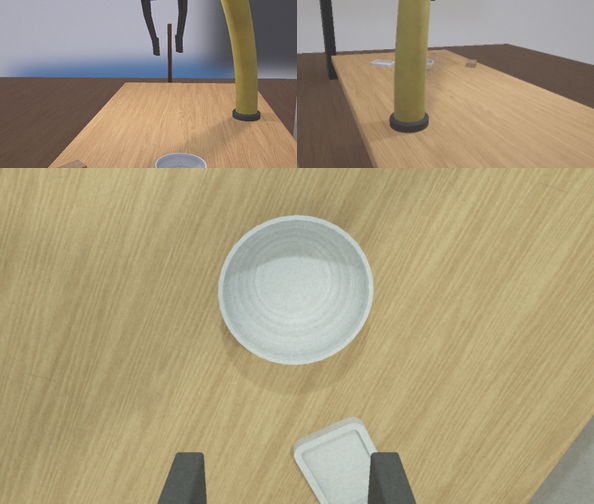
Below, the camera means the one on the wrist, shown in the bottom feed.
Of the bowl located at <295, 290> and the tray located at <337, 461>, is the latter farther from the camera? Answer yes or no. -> yes
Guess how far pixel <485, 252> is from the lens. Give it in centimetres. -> 39.3
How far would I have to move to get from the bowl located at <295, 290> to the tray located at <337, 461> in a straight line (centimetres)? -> 16.5
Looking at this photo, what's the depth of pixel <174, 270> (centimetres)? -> 38.2
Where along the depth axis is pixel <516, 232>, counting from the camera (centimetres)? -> 38.9
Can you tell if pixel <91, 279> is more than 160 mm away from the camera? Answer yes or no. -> yes
